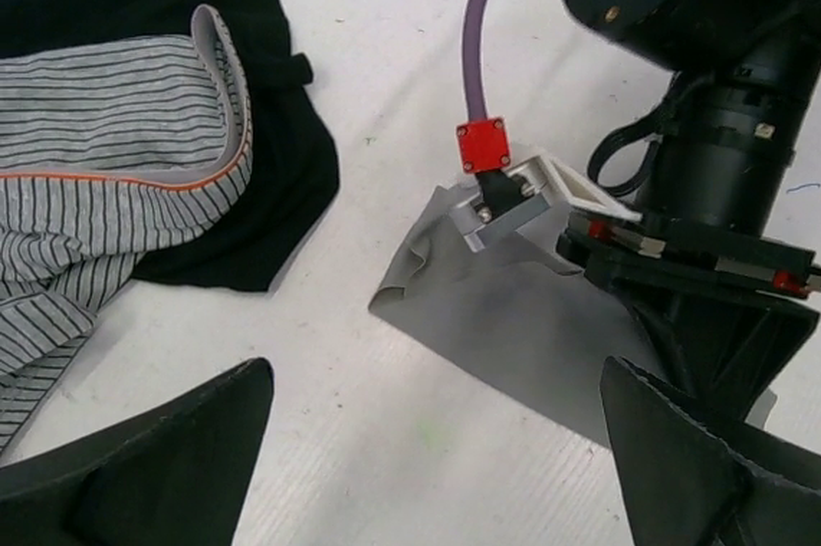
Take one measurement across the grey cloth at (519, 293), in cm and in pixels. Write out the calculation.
Physical size ≈ 14.1 cm
Endpoints: (413, 227), (619, 356)
Apparent size = √((619 - 413)² + (356 - 227)²) = 243 px
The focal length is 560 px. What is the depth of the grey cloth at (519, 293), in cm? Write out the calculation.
Distance from the camera = focal length · physical size / apparent size = 560 · 14.1 / 243 = 32.5 cm
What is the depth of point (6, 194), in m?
0.284
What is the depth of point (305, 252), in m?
0.324
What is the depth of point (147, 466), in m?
0.087
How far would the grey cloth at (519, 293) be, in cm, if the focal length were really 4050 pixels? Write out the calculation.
Distance from the camera = focal length · physical size / apparent size = 4050 · 14.1 / 243 = 235.0 cm
